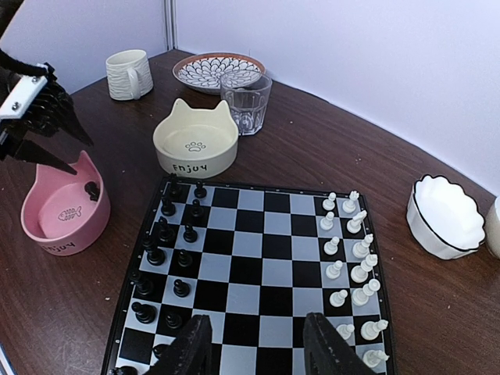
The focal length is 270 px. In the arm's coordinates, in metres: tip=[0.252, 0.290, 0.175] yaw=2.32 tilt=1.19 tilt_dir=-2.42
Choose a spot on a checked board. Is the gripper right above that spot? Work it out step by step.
Checked board: at (255, 277)
Going straight down, the gripper lands at: (247, 364)
Gap right in the image ~ 0.008 m
Gap up in the image ~ 0.089 m
Image right, in the arm's axes = (cos(yaw), sin(yaw)) = (cos(2.32), sin(2.32)) = (-0.681, 0.732)
Image up, in the arm's axes = (-sin(yaw), cos(yaw)) = (-0.732, -0.681)
Move = gap right * image right + gap up * image up = 0.008 * (-0.681, 0.732) + 0.089 * (-0.732, -0.681) = (-0.071, -0.055) m
New position = tip + move = (0.252, 0.290) + (-0.071, -0.055) = (0.181, 0.235) m
Distance to move = sqrt((-0.071)**2 + (-0.055)**2) = 0.090 m
Lined up (within 0.02 m)? 0.090 >= 0.02, so no
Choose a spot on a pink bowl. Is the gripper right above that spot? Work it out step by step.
Pink bowl: at (65, 222)
Going straight down, the gripper lands at: (247, 364)
Gap right in the image ~ -0.241 m
Gap up in the image ~ 0.140 m
Image right, in the arm's axes = (cos(yaw), sin(yaw)) = (cos(2.32), sin(2.32)) = (-0.681, 0.732)
Image up, in the arm's axes = (-sin(yaw), cos(yaw)) = (-0.732, -0.681)
Move = gap right * image right + gap up * image up = -0.241 * (-0.681, 0.732) + 0.140 * (-0.732, -0.681) = (0.062, -0.272) m
New position = tip + move = (0.252, 0.290) + (0.062, -0.272) = (0.314, 0.018) m
Distance to move = sqrt(0.062**2 + (-0.272)**2) = 0.279 m
Lined up (within 0.02 m)? 0.279 >= 0.02, so no
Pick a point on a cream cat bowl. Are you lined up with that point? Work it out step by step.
Cream cat bowl: at (195, 141)
Going straight down, the gripper lands at: (247, 364)
Gap right in the image ~ -0.086 m
Gap up in the image ~ 0.311 m
Image right, in the arm's axes = (cos(yaw), sin(yaw)) = (cos(2.32), sin(2.32)) = (-0.681, 0.732)
Image up, in the arm's axes = (-sin(yaw), cos(yaw)) = (-0.732, -0.681)
Move = gap right * image right + gap up * image up = -0.086 * (-0.681, 0.732) + 0.311 * (-0.732, -0.681) = (-0.169, -0.275) m
New position = tip + move = (0.252, 0.290) + (-0.169, -0.275) = (0.083, 0.015) m
Distance to move = sqrt((-0.169)**2 + (-0.275)**2) = 0.323 m
Lined up (within 0.02 m)? 0.323 >= 0.02, so no
